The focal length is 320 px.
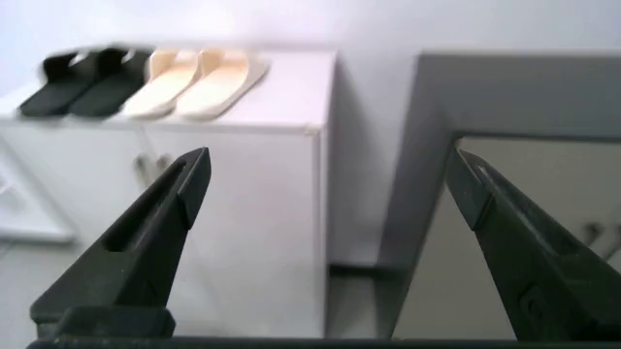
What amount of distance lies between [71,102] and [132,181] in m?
0.17

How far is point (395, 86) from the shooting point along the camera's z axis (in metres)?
0.75

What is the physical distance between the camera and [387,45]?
694 millimetres

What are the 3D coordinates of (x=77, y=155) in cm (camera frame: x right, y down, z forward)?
(-41.4, -3.2, 56.0)

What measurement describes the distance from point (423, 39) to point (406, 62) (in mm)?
60

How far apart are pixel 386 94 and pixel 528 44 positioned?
0.31 m

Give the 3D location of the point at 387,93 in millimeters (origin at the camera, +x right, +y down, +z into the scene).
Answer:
(195, -195, 767)

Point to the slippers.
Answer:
(146, 79)

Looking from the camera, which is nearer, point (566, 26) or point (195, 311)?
point (566, 26)

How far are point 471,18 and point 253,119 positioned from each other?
0.52m

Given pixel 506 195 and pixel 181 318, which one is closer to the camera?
pixel 506 195

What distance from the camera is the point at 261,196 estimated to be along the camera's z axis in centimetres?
59.0

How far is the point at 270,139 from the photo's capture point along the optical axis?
1.609 ft

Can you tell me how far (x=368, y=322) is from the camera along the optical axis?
42.00 inches

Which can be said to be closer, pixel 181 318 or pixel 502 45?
pixel 502 45

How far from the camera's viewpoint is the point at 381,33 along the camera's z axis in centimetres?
68.1

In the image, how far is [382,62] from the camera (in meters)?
0.72

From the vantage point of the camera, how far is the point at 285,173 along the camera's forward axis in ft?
1.77
